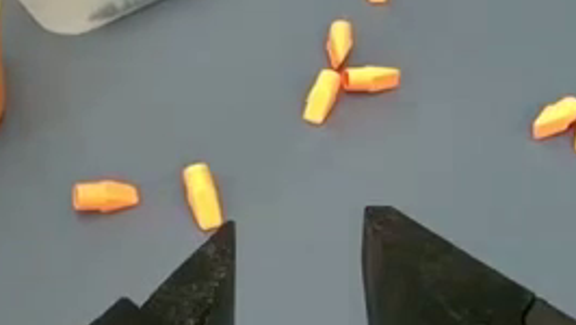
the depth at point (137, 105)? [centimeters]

30.6 cm from the camera.

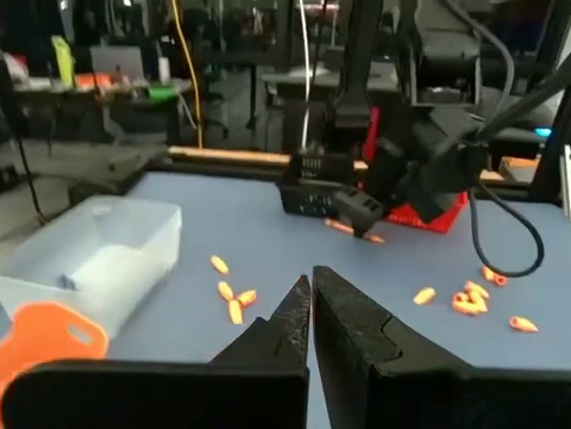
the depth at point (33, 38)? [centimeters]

303.1 cm from the camera.

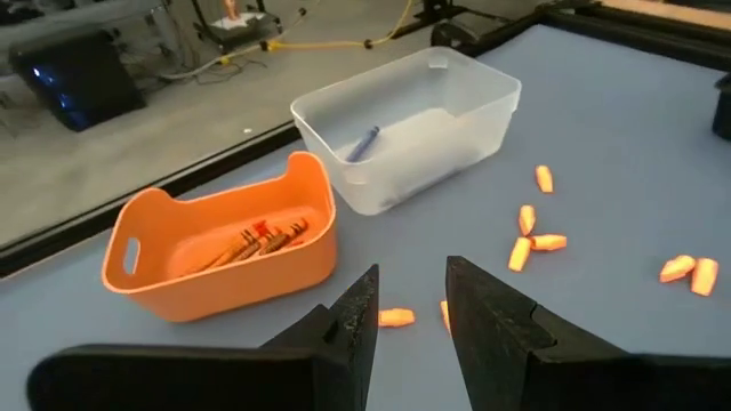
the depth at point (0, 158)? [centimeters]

215.9 cm from the camera.

